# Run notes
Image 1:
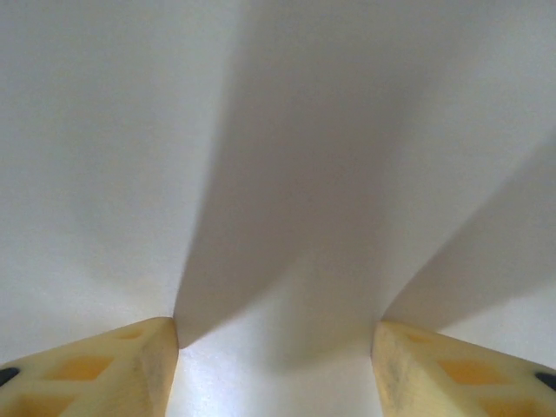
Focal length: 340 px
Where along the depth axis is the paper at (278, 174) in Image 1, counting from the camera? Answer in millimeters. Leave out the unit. 79
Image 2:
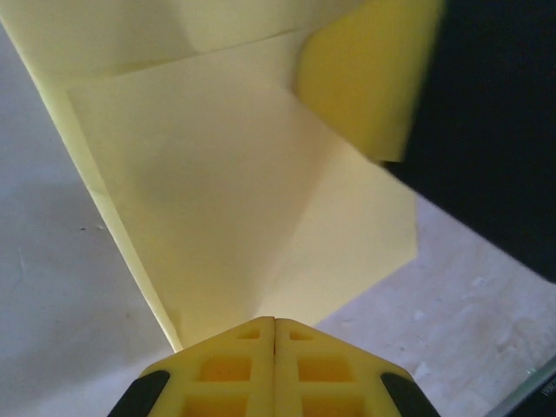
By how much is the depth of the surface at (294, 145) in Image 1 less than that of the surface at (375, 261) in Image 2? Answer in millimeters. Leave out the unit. 53
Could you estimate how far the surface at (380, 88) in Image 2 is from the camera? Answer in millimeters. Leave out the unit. 64
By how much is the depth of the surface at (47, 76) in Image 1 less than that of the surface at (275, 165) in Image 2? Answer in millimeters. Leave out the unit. 20
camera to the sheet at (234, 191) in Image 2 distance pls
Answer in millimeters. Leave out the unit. 89
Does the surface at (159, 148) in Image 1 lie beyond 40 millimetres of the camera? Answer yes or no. yes
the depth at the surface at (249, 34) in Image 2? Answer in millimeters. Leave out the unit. 78
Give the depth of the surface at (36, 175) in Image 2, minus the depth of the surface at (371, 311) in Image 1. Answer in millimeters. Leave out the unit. -23
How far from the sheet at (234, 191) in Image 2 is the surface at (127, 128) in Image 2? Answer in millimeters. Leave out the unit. 30
